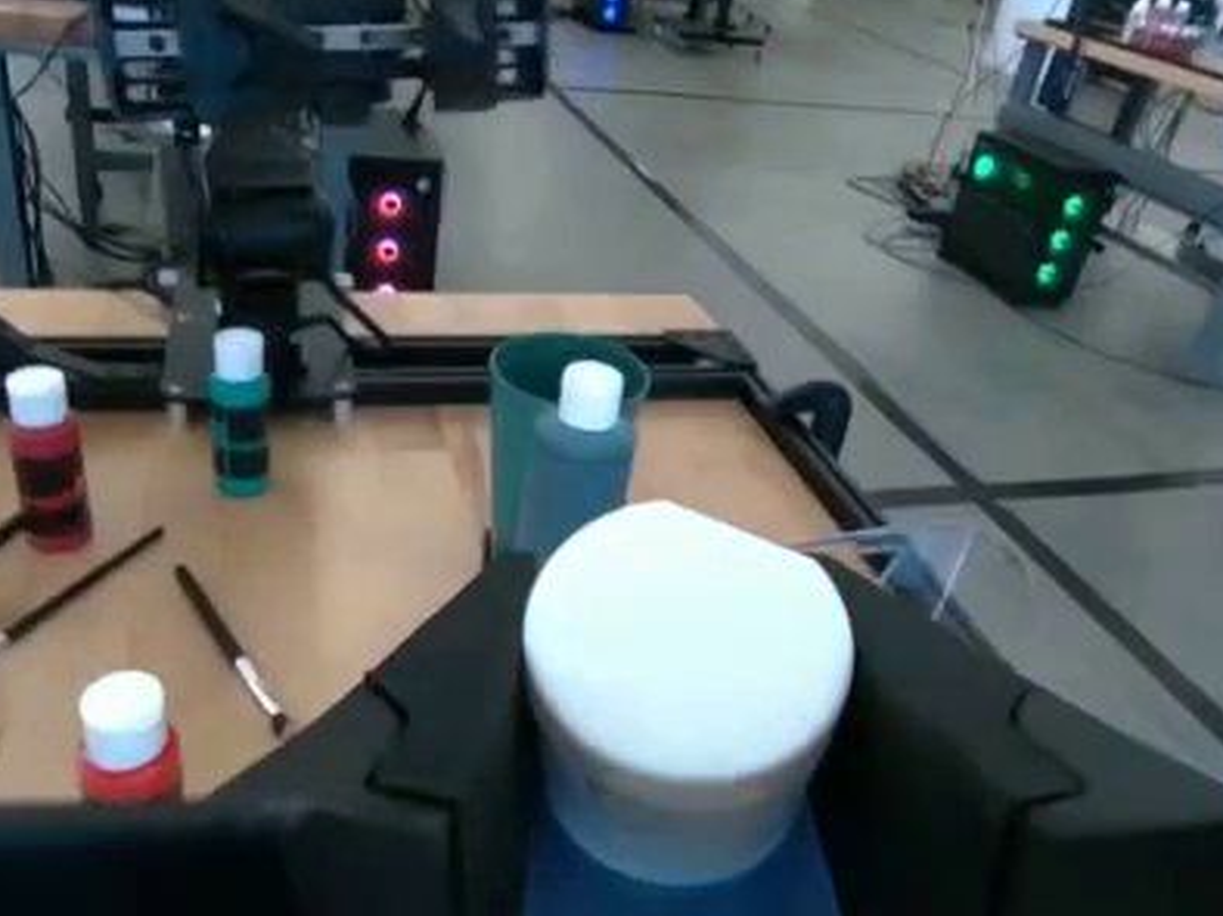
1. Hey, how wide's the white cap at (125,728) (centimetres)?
Close to 2.7 centimetres.
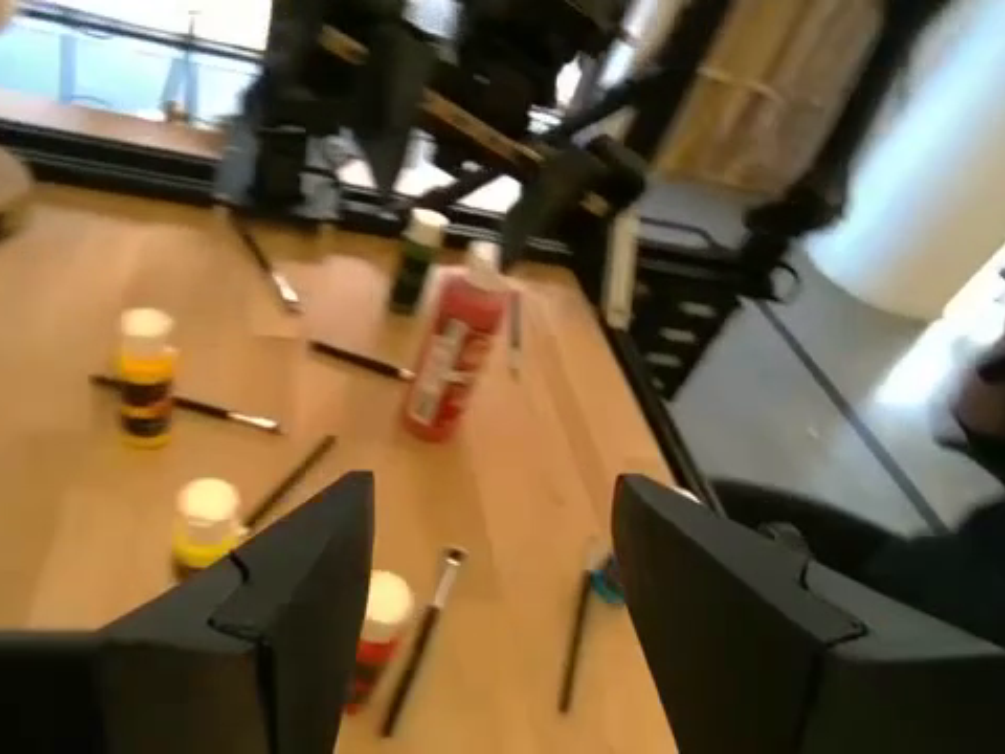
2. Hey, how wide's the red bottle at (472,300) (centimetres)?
Close to 4.3 centimetres.
